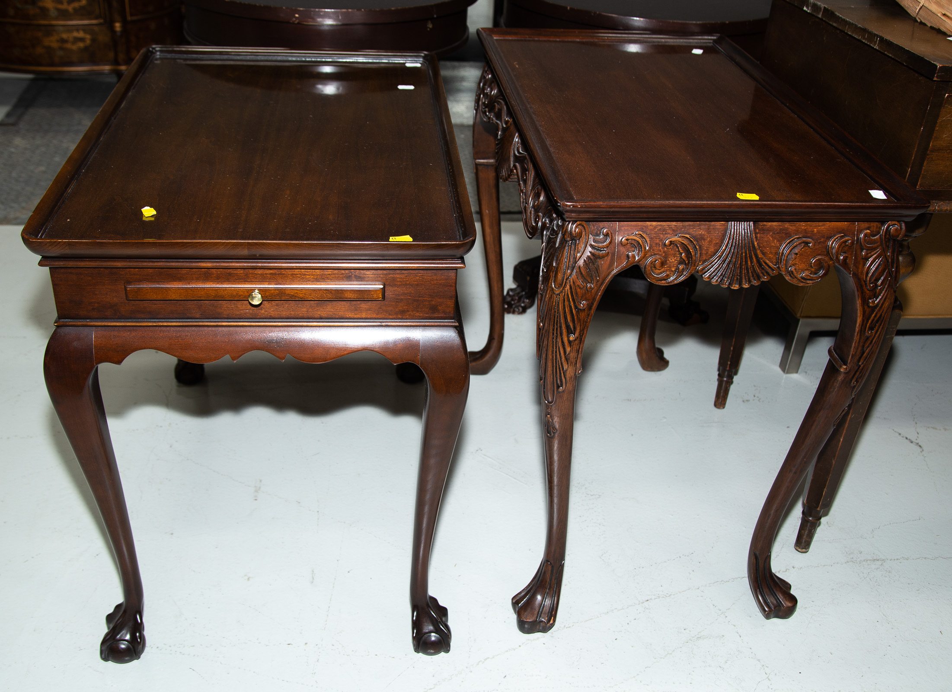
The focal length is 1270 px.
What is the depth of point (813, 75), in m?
1.873
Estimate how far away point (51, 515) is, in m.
1.977
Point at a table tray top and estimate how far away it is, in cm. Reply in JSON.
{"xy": [263, 161], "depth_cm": 170.4}
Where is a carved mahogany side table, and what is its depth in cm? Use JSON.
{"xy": [261, 252], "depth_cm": 150.8}
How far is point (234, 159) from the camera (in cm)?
170.5
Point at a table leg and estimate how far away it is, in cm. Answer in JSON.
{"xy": [558, 382], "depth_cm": 164.8}
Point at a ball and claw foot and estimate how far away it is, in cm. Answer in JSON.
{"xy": [539, 600], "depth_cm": 182.3}
